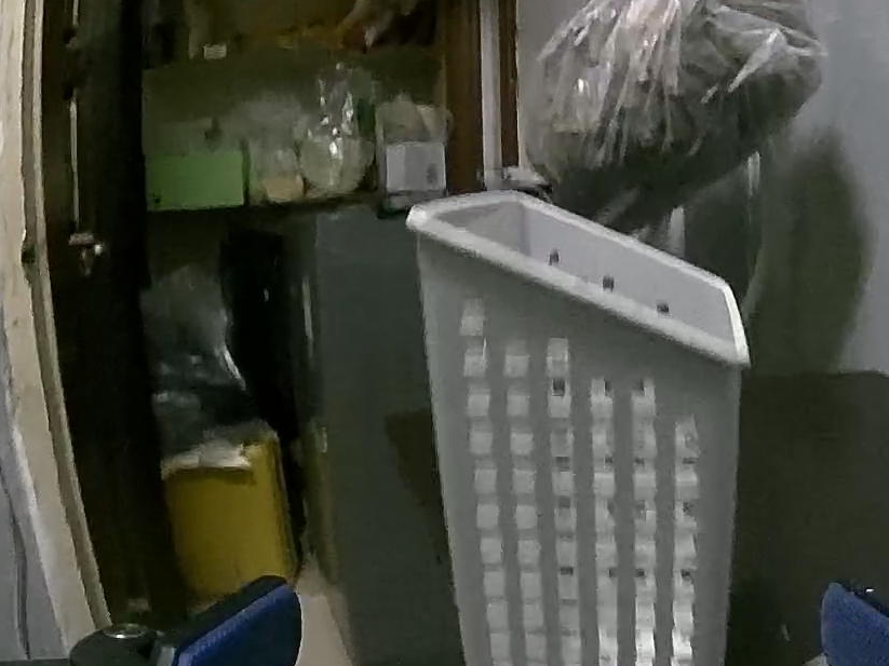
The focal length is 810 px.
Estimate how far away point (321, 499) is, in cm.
145.1
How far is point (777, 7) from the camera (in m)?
0.61
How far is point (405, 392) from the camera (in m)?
1.23
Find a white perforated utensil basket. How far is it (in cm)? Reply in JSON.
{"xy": [584, 363], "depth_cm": 18.5}
